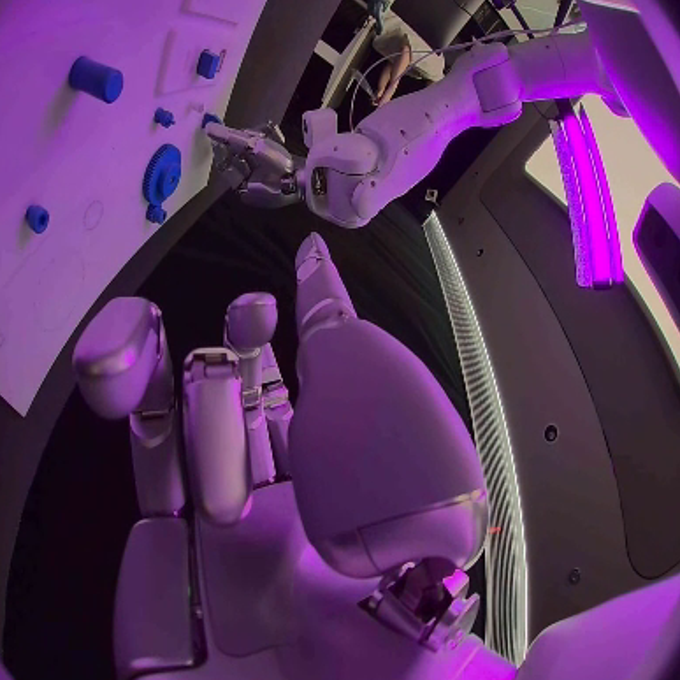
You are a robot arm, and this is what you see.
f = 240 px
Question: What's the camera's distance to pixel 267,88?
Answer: The depth is 1.2 feet.

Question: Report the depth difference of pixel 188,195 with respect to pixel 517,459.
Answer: -2.6 feet, approximately.

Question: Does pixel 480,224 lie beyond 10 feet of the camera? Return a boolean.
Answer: false

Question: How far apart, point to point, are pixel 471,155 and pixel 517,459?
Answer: It comes to 8.8 feet.

